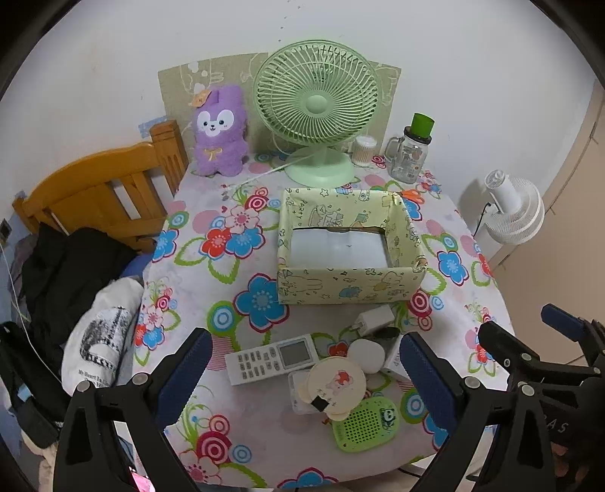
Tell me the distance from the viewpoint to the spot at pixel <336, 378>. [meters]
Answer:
About 0.252 m.
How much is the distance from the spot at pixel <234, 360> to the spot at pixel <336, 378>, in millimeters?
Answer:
It's about 132 mm.
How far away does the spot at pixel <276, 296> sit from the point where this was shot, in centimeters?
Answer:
It's roughly 34.9 cm from the lens.
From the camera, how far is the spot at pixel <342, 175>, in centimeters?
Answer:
It's 50.8 cm away.
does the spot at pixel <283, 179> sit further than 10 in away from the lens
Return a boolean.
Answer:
True
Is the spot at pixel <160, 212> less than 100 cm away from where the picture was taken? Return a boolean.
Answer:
True
